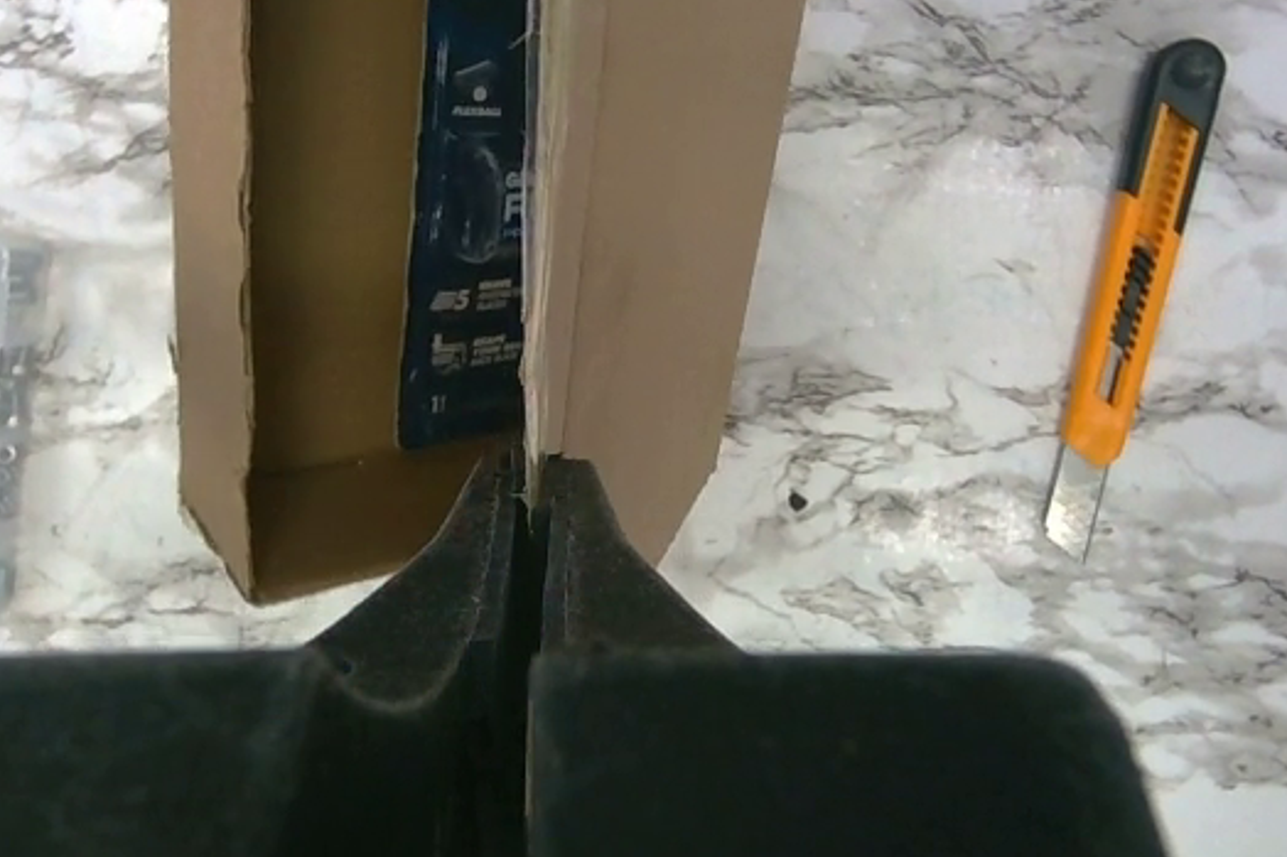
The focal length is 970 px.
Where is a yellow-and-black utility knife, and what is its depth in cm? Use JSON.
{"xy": [1182, 82], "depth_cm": 34.3}
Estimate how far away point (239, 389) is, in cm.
24.5
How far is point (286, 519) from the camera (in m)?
0.279
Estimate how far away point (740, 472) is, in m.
0.410
